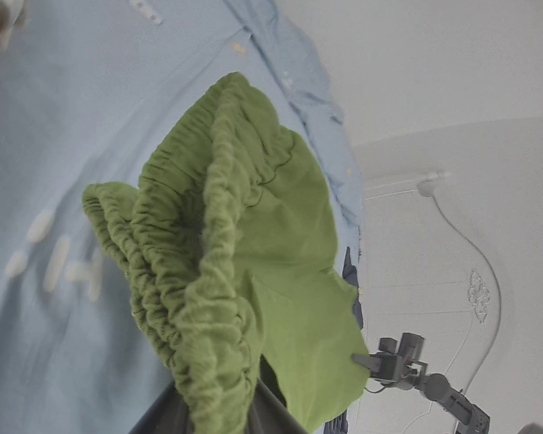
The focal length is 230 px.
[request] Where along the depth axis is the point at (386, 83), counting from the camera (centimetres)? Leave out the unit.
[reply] 139.0
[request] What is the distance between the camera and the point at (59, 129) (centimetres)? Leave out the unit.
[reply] 8.5
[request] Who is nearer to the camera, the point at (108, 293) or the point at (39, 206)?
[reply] point at (39, 206)
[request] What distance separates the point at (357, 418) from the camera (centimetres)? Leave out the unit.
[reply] 70.2
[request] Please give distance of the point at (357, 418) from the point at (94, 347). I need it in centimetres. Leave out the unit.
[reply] 106.5
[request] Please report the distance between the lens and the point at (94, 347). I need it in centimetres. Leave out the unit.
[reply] 7.9
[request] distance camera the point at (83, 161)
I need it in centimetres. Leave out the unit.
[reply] 9.6
